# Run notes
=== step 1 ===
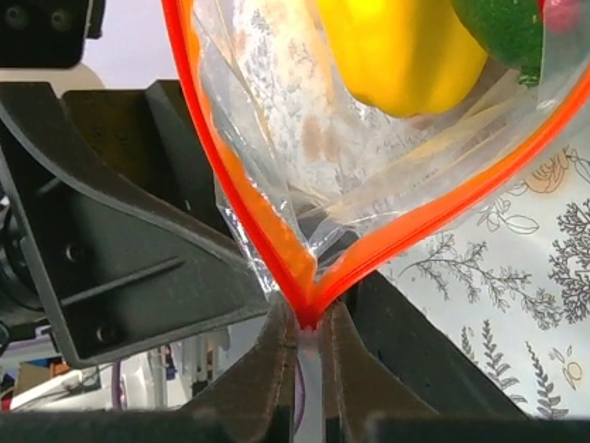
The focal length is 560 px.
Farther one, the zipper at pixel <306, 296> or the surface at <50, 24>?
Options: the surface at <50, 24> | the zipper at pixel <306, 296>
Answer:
the surface at <50, 24>
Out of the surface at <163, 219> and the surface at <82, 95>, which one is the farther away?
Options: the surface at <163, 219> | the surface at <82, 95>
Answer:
the surface at <82, 95>
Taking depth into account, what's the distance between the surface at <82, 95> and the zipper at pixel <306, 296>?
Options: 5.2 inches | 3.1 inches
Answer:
5.2 inches
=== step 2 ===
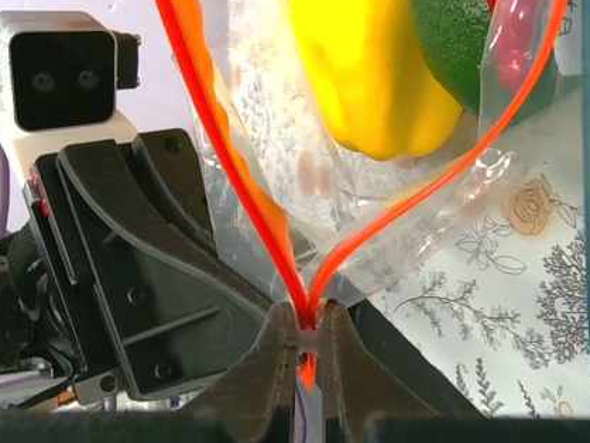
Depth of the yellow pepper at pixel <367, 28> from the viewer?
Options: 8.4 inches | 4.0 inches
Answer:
8.4 inches
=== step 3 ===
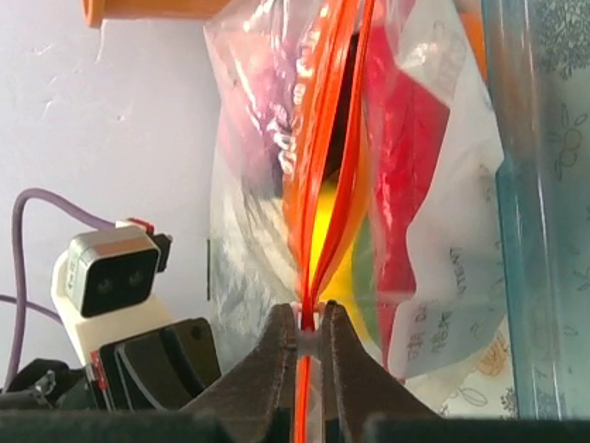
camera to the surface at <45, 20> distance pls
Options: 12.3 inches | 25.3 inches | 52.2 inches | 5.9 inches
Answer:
25.3 inches
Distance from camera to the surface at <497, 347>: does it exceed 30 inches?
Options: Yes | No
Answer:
No
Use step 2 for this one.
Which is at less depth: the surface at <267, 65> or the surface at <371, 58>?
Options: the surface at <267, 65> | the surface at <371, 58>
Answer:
the surface at <371, 58>
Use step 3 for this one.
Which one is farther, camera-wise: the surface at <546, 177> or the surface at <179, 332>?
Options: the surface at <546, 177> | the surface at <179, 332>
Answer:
the surface at <179, 332>
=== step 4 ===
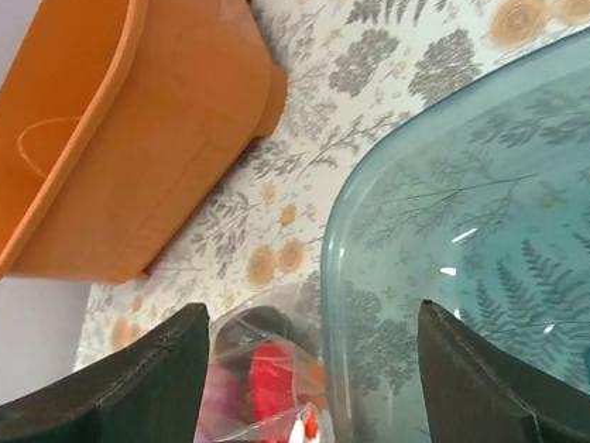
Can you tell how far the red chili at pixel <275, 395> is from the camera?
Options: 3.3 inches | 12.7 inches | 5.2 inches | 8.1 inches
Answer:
12.7 inches
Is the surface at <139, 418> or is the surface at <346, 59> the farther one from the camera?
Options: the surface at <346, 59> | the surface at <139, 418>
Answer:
the surface at <346, 59>
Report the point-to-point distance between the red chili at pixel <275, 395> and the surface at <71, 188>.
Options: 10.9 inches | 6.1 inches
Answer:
10.9 inches
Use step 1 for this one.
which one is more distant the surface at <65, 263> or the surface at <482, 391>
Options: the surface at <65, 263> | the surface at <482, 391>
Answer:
the surface at <482, 391>
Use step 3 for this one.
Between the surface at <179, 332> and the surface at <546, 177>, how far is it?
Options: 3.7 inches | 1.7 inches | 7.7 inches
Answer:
7.7 inches
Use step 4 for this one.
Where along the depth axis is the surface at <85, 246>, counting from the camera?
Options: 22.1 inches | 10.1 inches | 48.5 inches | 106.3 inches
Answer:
22.1 inches
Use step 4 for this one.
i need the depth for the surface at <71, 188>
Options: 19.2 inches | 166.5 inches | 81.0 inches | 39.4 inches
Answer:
19.2 inches
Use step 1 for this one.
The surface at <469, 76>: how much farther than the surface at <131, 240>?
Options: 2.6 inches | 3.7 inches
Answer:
2.6 inches
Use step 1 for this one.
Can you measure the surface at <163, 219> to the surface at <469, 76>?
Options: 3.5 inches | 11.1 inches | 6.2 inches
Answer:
6.2 inches
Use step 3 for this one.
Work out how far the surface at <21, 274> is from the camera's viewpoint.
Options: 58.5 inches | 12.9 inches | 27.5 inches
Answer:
27.5 inches
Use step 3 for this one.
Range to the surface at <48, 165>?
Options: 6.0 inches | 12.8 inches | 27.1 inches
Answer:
27.1 inches
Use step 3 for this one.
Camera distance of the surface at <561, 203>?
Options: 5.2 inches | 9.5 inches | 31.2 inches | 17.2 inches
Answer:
9.5 inches
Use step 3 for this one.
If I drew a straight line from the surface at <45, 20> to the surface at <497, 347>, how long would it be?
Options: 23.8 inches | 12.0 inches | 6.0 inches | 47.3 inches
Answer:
23.8 inches
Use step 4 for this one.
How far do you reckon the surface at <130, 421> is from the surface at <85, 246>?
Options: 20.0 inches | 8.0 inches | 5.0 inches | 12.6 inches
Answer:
20.0 inches
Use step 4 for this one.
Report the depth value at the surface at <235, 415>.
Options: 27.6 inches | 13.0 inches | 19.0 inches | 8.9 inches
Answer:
13.0 inches
